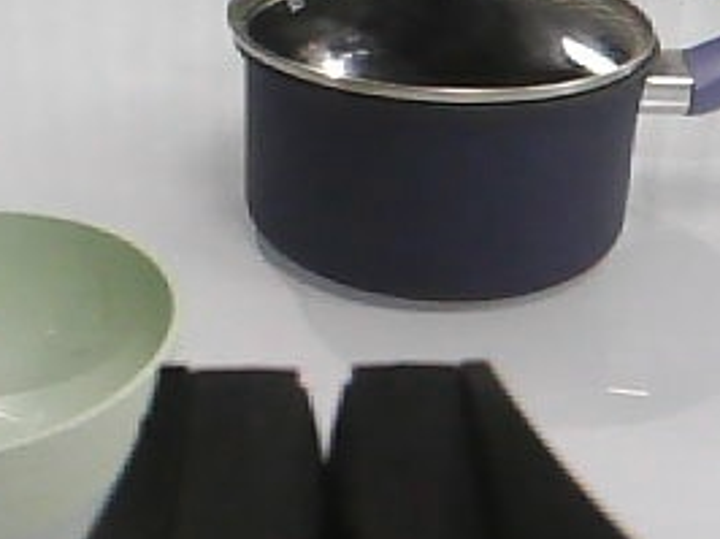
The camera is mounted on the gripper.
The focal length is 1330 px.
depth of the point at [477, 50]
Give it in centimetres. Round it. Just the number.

49

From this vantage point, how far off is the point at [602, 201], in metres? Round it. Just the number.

0.52

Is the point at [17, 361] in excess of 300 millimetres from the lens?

Yes.

